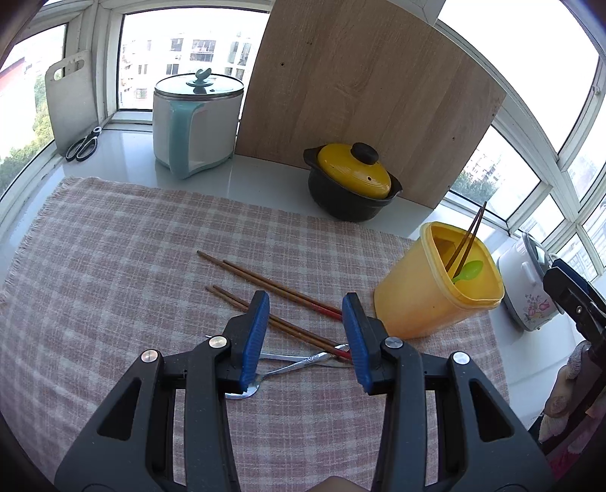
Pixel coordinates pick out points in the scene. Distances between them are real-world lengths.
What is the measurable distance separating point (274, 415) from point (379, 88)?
0.54 m

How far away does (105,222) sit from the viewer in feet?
0.84

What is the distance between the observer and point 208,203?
346 mm

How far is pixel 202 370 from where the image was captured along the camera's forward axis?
6.0 centimetres

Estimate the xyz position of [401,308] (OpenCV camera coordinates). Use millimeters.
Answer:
(119, 84, 259)

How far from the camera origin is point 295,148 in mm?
460

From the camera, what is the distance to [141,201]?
0.30m

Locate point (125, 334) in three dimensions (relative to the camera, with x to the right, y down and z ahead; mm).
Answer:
(-198, 106, 187)

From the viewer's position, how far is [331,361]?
0.25m

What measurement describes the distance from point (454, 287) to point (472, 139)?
0.47 metres

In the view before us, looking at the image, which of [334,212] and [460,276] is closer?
[460,276]

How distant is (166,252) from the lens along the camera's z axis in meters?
0.27

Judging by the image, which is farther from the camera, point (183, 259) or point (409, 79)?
point (409, 79)

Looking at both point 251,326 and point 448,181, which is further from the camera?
point 448,181

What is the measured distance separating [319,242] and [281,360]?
0.624 feet

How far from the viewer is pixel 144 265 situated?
0.809ft

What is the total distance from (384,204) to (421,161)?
0.22 meters

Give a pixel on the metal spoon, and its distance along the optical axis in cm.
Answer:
(292, 365), 23.0 cm
